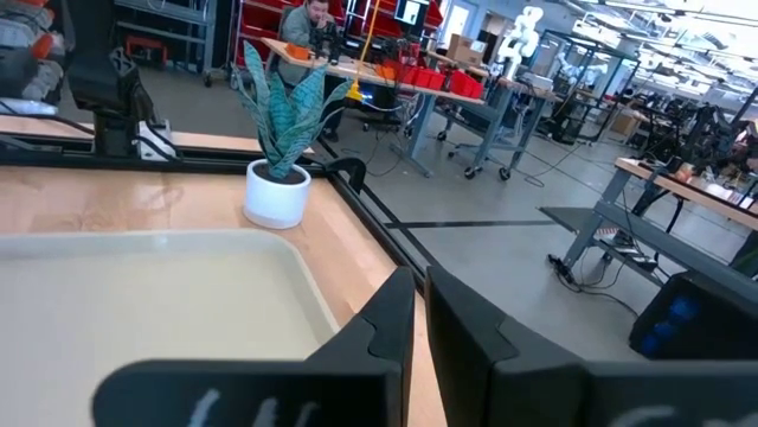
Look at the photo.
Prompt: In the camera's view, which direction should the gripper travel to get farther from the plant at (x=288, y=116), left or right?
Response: right

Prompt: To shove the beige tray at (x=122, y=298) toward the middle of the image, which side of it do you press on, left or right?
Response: left

